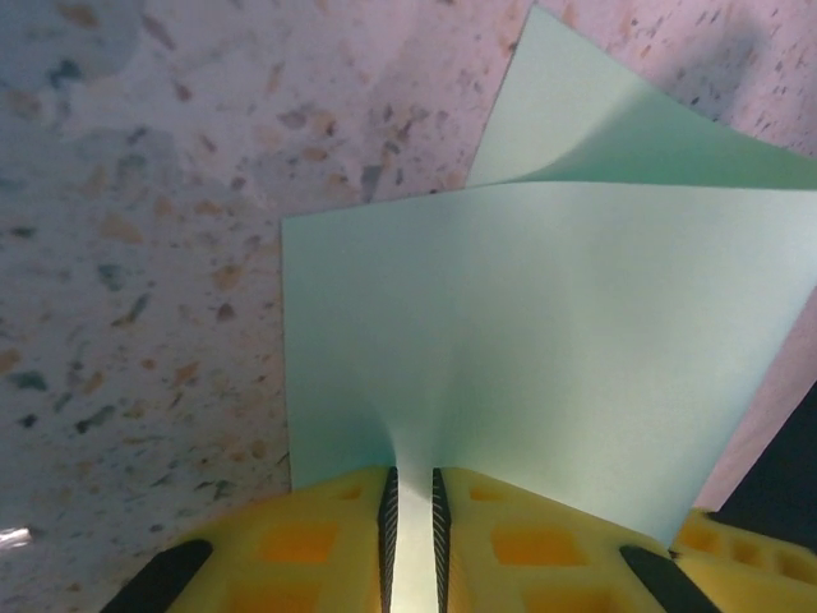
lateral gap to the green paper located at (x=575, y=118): right: 0.024 metres
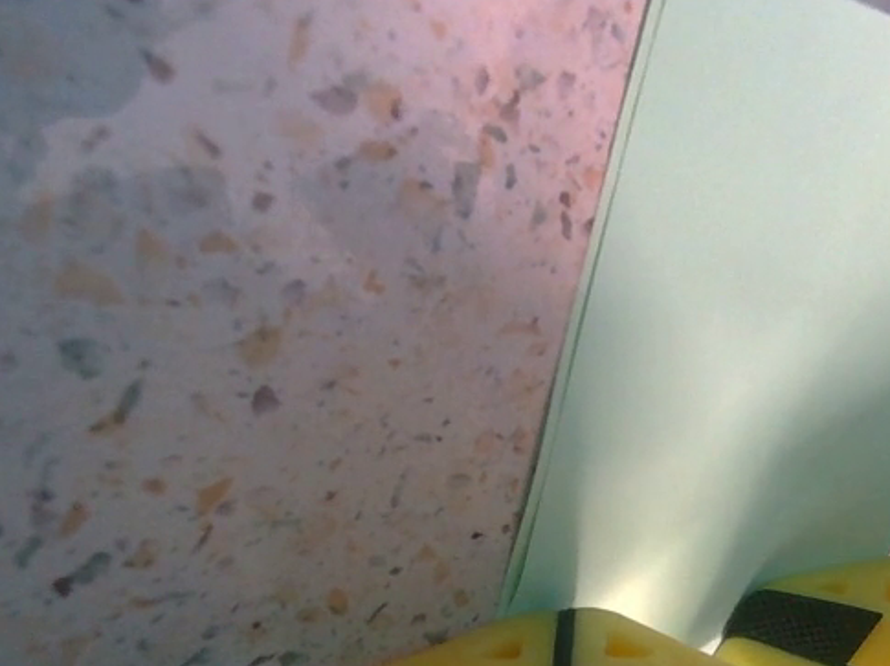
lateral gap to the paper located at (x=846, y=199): right: 0.036 metres
